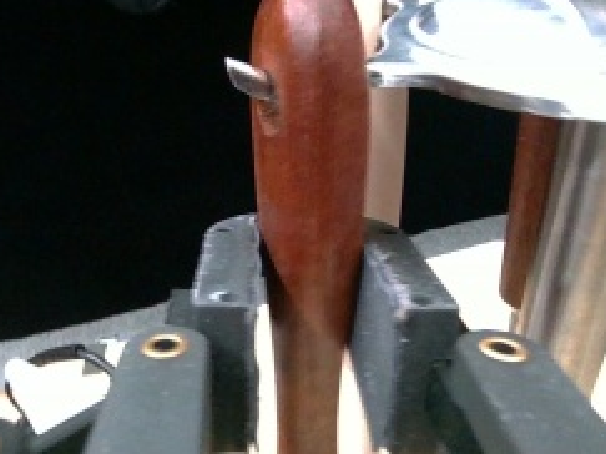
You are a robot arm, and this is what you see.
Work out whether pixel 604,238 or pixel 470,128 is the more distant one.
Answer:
Pixel 470,128
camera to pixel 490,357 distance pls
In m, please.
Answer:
Approx. 0.068m
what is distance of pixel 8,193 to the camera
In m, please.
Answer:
Approx. 1.098m
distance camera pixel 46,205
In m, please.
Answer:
Approx. 1.138m
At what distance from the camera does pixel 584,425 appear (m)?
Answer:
Approx. 0.057m
